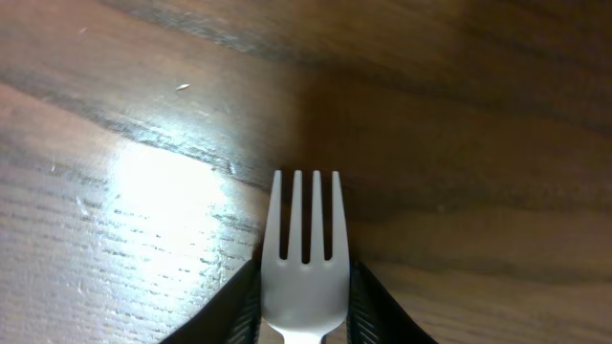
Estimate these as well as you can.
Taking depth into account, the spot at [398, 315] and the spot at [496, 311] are 61 millimeters apart.
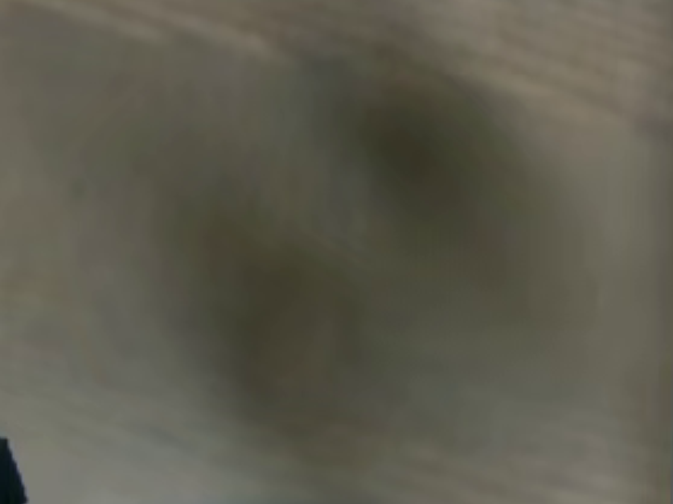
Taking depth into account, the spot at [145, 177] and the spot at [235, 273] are 58 millimeters apart.
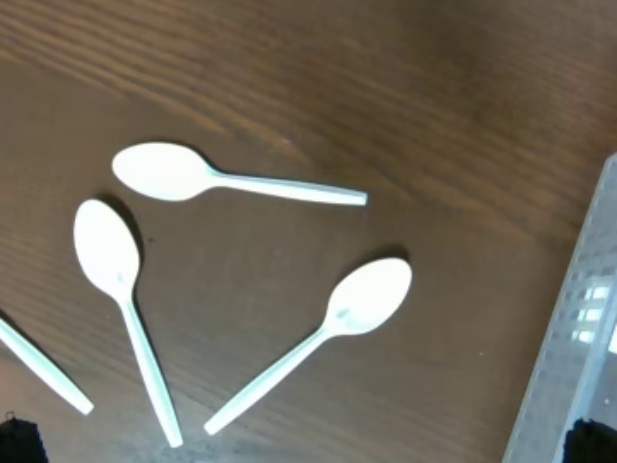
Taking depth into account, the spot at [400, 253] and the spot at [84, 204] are 212 millimeters apart.
